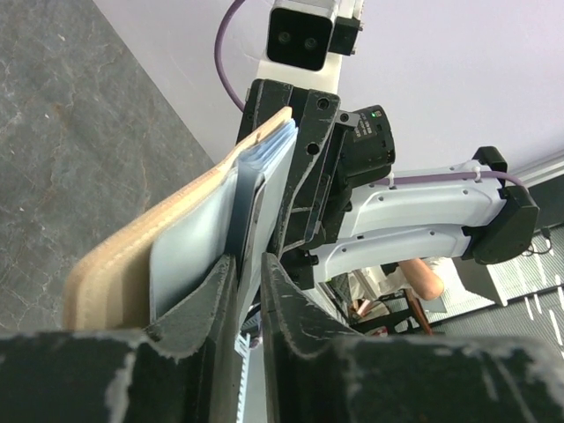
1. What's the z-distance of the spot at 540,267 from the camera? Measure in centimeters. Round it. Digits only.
458
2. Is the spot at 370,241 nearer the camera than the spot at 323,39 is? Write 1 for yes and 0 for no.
0
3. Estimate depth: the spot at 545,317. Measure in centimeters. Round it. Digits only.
420
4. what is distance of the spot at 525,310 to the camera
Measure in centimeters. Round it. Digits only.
432
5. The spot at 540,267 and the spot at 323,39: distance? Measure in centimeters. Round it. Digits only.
528
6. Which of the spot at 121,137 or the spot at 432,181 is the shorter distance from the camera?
spot at 432,181
